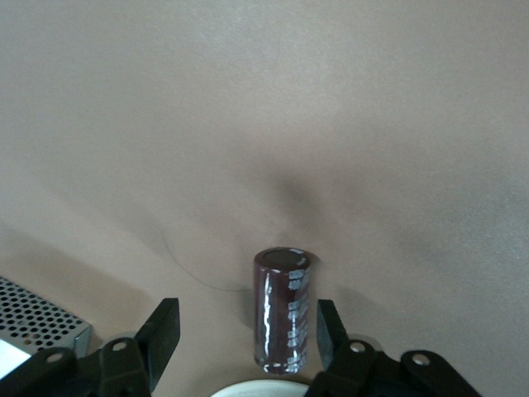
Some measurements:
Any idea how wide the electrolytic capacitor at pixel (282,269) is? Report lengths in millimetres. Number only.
26
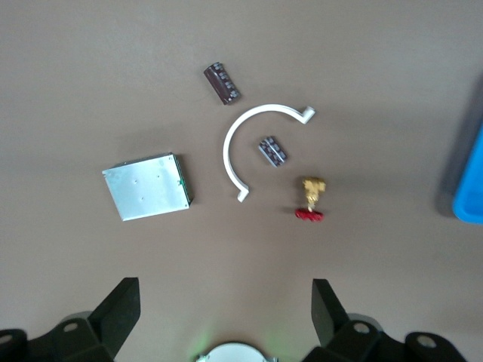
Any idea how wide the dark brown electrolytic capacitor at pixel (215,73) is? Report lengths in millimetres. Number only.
30
